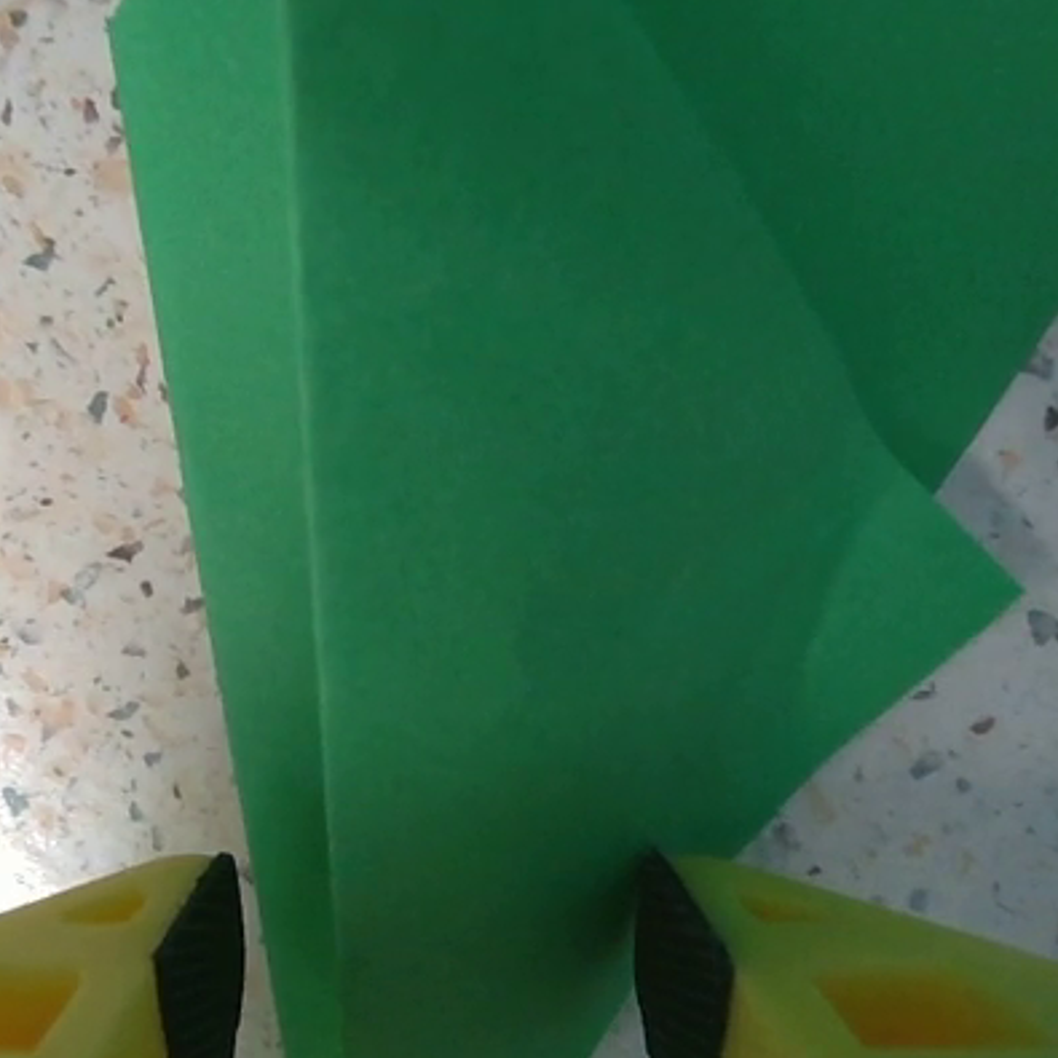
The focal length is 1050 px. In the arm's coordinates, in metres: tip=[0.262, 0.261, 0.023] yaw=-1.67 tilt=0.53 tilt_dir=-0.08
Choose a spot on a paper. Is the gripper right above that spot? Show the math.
Paper: at (475, 403)
Going straight down, the gripper lands at: (440, 901)
Offset right in the image ≈ 0.004 m
Offset up in the image ≈ 0.044 m
Image right, in the arm's axes = (cos(yaw), sin(yaw)) = (cos(-1.67), sin(-1.67)) = (-0.099, -0.995)
Image up, in the arm's axes = (-sin(yaw), cos(yaw)) = (0.995, -0.099)
Move = offset right * image right + offset up * image up = 0.004 * (-0.099, -0.995) + 0.044 * (0.995, -0.099) = (0.043, -0.008) m
Target = tip + move = (0.262, 0.261) + (0.043, -0.008) = (0.305, 0.253) m
Distance to move = sqrt(0.043^2 + (-0.008)^2) = 0.044 m
Lined up (within 0.02 m)? 0.044 >= 0.02, so no
